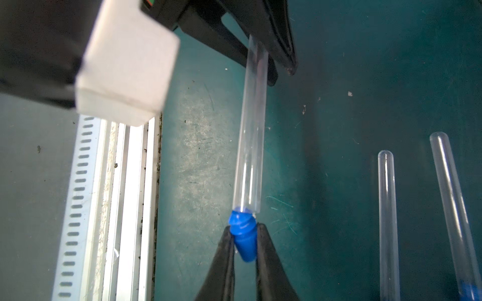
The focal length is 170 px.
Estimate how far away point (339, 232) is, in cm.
19.2
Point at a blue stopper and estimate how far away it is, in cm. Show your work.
Position in the image: (244, 234)
Opposite edges: (233, 236), (256, 236)
Size in the image = 256 − 233 = 23 px
Real size ≈ 1.1 cm
Distance = focal length × real size ÷ size in the image = 170 × 1.1 ÷ 23 = 8.1 cm
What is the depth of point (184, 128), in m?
0.24
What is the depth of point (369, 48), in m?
0.23
